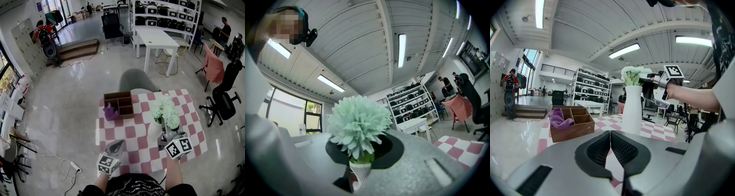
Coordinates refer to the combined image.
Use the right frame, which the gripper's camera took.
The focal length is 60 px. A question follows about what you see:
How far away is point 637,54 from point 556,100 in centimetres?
380.3

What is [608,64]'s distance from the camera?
3.381 metres

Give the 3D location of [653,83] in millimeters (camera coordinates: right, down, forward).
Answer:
(177, -62, 239)

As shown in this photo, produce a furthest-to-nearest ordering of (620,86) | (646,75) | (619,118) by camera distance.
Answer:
1. (620,86)
2. (619,118)
3. (646,75)

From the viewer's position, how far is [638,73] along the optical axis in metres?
0.252

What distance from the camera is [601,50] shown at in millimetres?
2155

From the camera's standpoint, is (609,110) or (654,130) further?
(609,110)

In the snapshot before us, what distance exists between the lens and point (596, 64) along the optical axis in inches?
128.52

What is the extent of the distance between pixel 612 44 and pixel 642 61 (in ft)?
5.551

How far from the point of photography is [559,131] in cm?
16.5

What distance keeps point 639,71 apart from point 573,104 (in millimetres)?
2491

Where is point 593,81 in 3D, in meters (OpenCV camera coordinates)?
(-0.905, -0.802, 2.840)

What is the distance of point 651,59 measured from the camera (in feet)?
7.528

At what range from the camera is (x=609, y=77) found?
4035mm

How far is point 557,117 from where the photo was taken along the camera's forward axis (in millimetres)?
169

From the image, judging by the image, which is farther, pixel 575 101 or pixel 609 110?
pixel 609 110

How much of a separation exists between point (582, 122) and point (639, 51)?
9.426 feet
